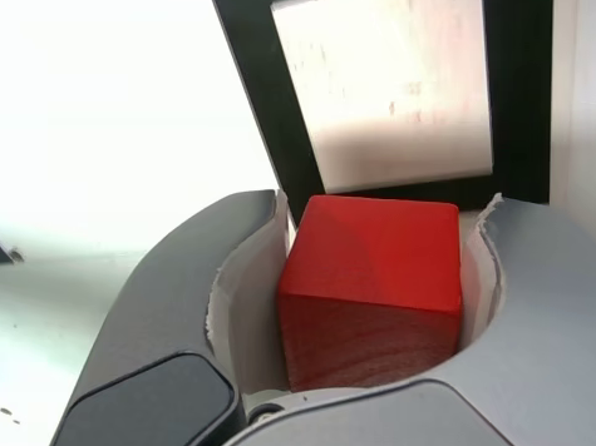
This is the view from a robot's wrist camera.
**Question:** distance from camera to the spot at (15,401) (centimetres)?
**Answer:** 38.5 cm

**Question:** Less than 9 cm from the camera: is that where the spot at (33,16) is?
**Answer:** no

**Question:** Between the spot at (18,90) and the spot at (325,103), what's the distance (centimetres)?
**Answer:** 12.6 cm

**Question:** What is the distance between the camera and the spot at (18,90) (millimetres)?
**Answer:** 196 mm

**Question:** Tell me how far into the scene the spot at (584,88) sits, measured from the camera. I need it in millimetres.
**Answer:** 151 mm

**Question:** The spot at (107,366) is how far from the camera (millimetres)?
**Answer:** 73 mm

